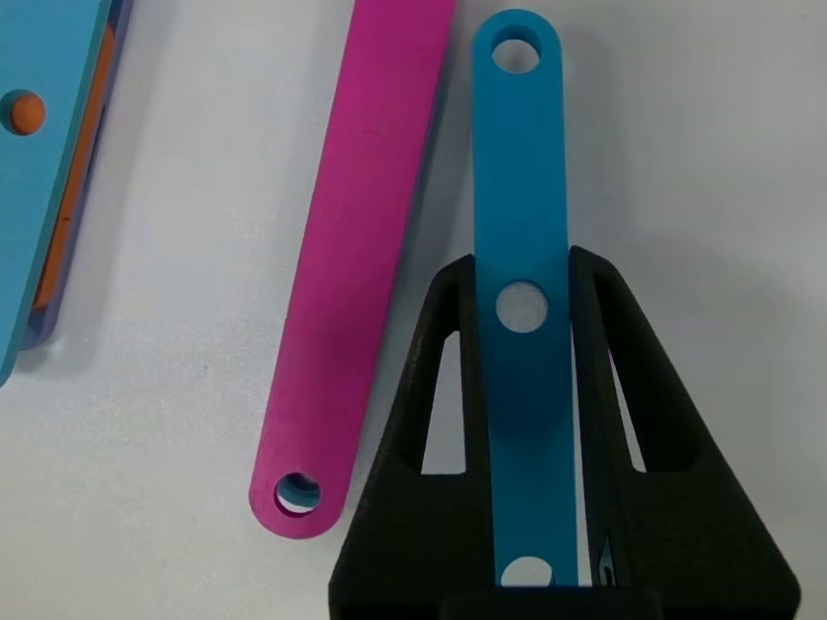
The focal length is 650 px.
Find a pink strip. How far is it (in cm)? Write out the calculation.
Position in the image: (403, 9)
Edge pixels: (307, 223), (402, 244)
Size in the image = √((402 - 307)² + (244 - 223)²) = 97 px
Actual size ≈ 2.0 cm
Distance from the camera = focal length × actual size / size in the image = 650 × 2.0 / 97 = 13.4 cm
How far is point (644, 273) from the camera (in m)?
0.144
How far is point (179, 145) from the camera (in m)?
0.142
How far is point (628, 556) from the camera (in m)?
0.075
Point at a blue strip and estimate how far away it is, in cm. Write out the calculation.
Position in the image: (518, 100)
Edge pixels: (514, 10), (530, 555)
Size in the image = √((530 - 514)² + (555 - 10)²) = 545 px
Actual size ≈ 10.8 cm
Distance from the camera = focal length × actual size / size in the image = 650 × 10.8 / 545 = 12.9 cm
